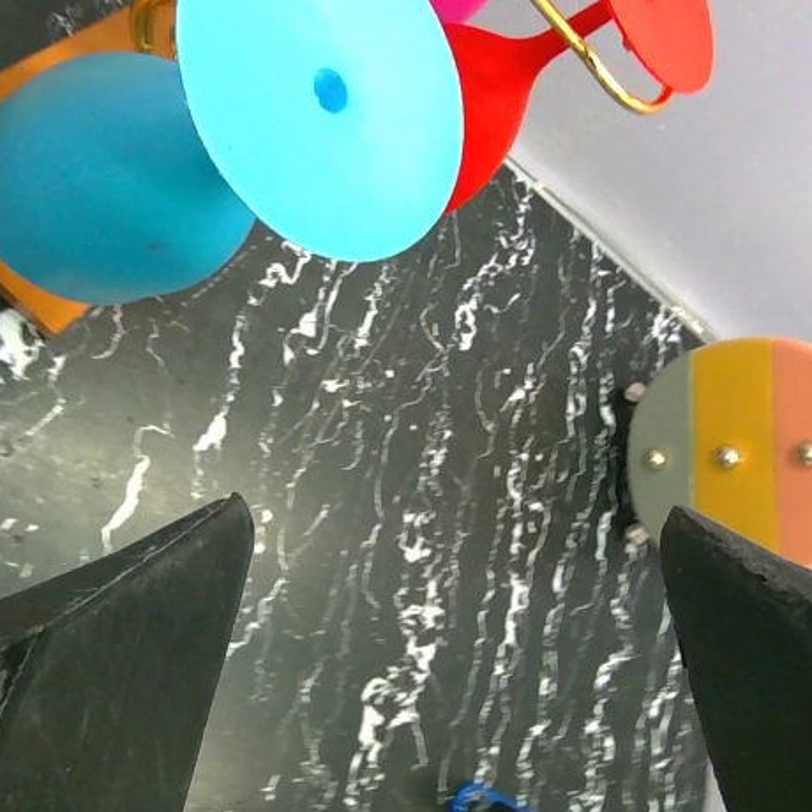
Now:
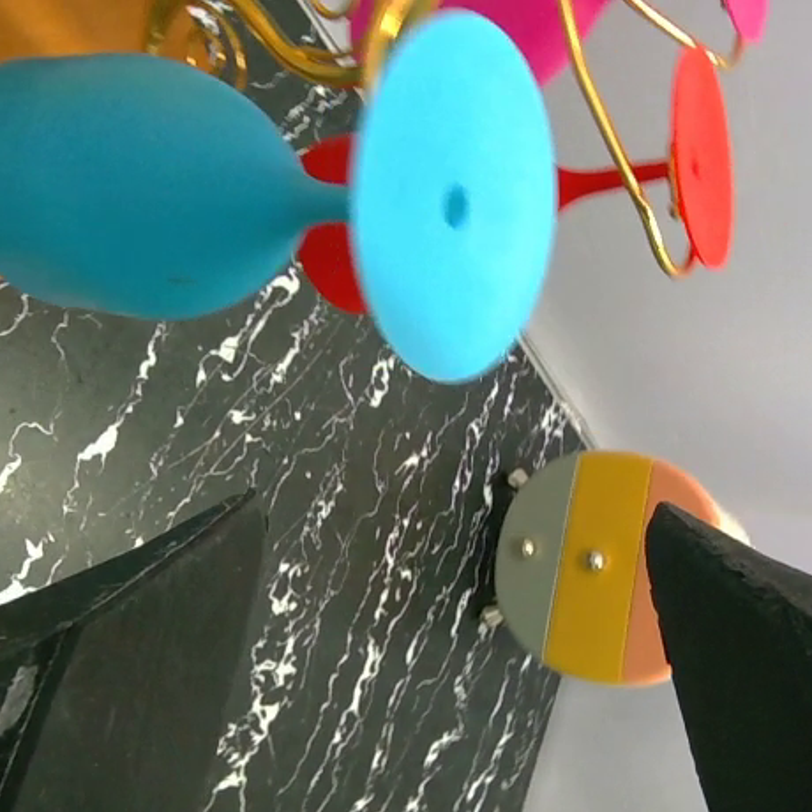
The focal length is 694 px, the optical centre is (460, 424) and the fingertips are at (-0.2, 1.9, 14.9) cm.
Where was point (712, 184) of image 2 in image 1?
[673, 2]
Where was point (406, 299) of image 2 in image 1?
[295, 194]
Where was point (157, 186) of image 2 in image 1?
[107, 164]
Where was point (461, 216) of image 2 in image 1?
[340, 99]
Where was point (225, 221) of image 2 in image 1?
[170, 178]
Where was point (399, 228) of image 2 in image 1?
[259, 121]
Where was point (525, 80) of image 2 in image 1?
out of view
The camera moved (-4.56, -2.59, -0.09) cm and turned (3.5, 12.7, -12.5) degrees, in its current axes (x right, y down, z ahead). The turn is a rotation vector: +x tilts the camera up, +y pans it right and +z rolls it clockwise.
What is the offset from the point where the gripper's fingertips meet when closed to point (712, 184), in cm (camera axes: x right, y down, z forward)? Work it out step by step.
Same point in image 1: (673, 2)
Lens distortion: small
With the camera's turn undone = (673, 2) rotated by (-3.5, -12.7, 12.5) degrees = (584, 113)
Disparity in x = 584 − 712 = -128 px
Pixels from centre = 584 − 460 = 124 px
Depth = (focal length × move right − pixels from centre × move ahead) ÷ disparity = (694 × (-4.56) − 124 × (-0.09)) ÷ (-128) = (-3164.64 − (-11.16)) ÷ (-128) = -3153.48 ÷ (-128) = 24.6 cm
Right of the camera = (x − centre x) × depth ÷ focal length = (712 − 460) × 24.6 ÷ 694 = 8.9 cm
Down from the camera = (y − centre y) × depth ÷ focal length = (184 − 424) × 24.6 ÷ 694 = -8.5 cm
From the fingertips = (right, down, depth) − fingertips = (8.9, -8.5, 24.6) − (-0.2, 1.9, 14.9) = (9.1, -10.4, 9.7) cm
Would closing now pinch that exact spot? no
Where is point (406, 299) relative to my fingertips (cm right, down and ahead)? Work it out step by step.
Same point in image 1: (295, 194)
Lens distortion: small
With the camera's turn undone = (295, 194) rotated by (-3.5, -12.7, 12.5) degrees = (181, 176)
Disparity in x = 181 − 406 = -225 px
Pixels from centre = 181 − 460 = -279 px
Depth = (focal length × move right − pixels from centre × move ahead) ÷ disparity = (694 × (-4.56) − (-279) × (-0.09)) ÷ (-225) = (-3164.64 − 25.11) ÷ (-225) = -3189.75 ÷ (-225) = 14.2 cm
Right of the camera = (x − centre x) × depth ÷ focal length = (406 − 460) × 14.2 ÷ 694 = -1.1 cm
Down from the camera = (y − centre y) × depth ÷ focal length = (299 − 424) × 14.2 ÷ 694 = -2.6 cm
From the fingertips = (right, down, depth) − fingertips = (-1.1, -2.6, 14.2) − (-0.2, 1.9, 14.9) = (-0.9, -4.5, -0.7) cm
Would closing now pinch that exact spot? no
